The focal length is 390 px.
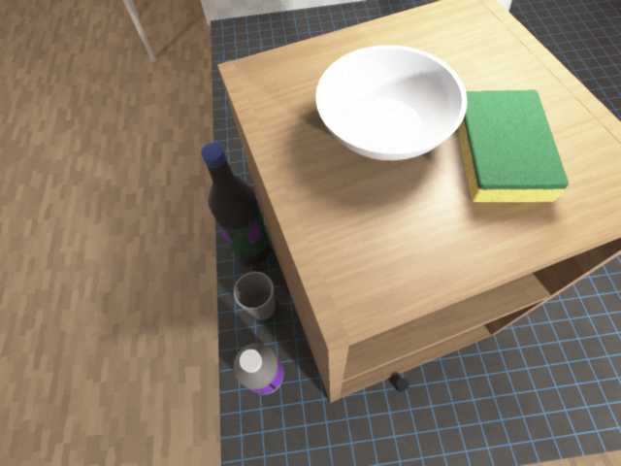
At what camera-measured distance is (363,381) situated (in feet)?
2.137

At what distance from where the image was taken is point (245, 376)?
22.46 inches

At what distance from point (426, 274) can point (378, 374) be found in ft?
1.375

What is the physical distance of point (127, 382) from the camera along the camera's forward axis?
1267 mm

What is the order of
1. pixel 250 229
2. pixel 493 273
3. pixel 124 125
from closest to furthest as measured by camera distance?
pixel 493 273 < pixel 250 229 < pixel 124 125

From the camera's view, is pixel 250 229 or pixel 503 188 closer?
pixel 503 188

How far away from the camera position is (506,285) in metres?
0.499

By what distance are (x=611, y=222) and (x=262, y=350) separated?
0.456 m

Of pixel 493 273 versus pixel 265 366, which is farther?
pixel 265 366

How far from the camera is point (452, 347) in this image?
67.0 centimetres

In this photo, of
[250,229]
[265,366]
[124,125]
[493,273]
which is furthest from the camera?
[124,125]

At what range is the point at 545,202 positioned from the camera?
1.029 feet

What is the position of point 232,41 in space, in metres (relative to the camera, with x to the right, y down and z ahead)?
(-0.218, -0.534, 1.095)

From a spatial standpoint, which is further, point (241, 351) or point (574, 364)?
point (574, 364)

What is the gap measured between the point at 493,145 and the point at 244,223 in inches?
16.28

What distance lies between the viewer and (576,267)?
1.422 ft

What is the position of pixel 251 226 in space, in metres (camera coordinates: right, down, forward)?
(-0.098, -0.011, 0.656)

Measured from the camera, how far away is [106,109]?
6.060 feet

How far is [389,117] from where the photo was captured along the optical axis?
358 millimetres

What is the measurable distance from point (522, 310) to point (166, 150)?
1.551 m

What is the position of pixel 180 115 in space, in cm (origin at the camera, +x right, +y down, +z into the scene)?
(-59.5, -54.2, 180.6)

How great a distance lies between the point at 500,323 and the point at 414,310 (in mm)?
434

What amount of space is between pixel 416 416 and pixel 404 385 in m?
0.054
